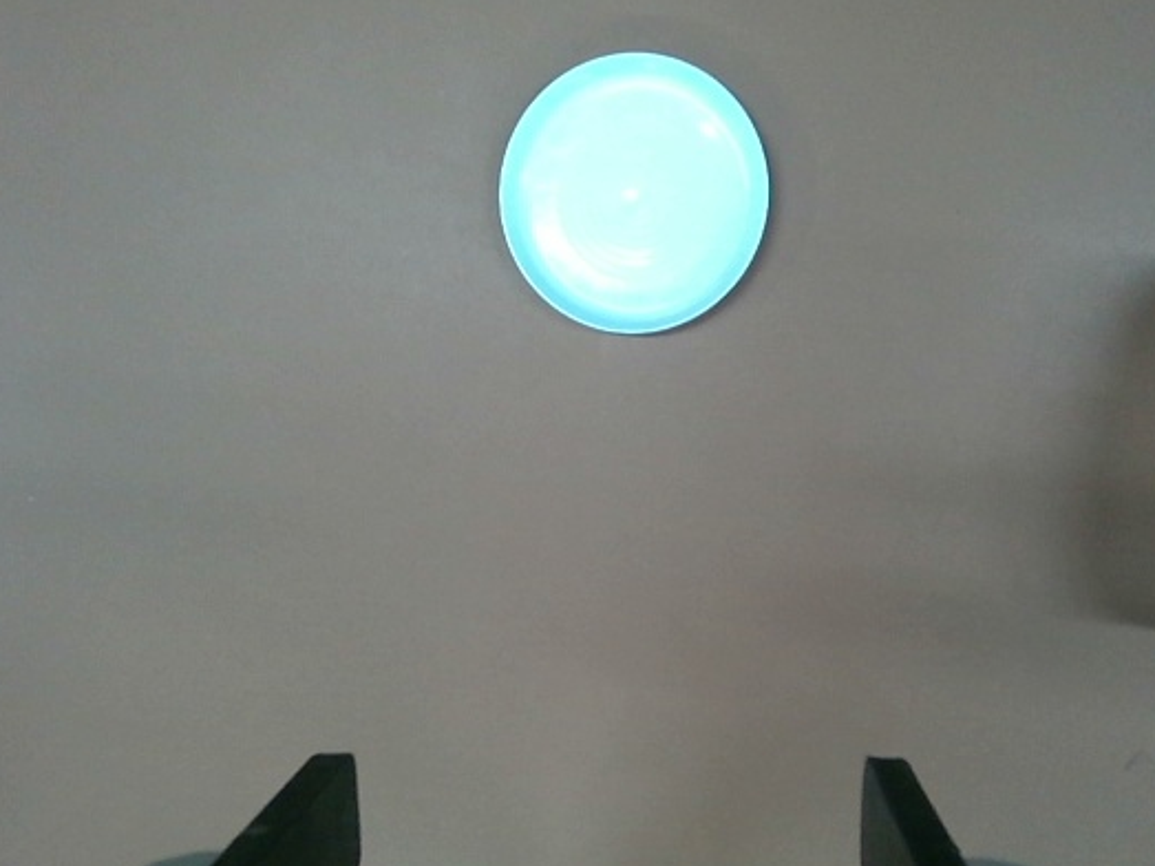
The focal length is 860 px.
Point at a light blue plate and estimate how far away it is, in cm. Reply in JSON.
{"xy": [634, 180], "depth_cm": 59.1}
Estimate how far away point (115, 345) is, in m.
0.650
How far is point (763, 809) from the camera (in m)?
0.661
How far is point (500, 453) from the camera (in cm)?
63.5
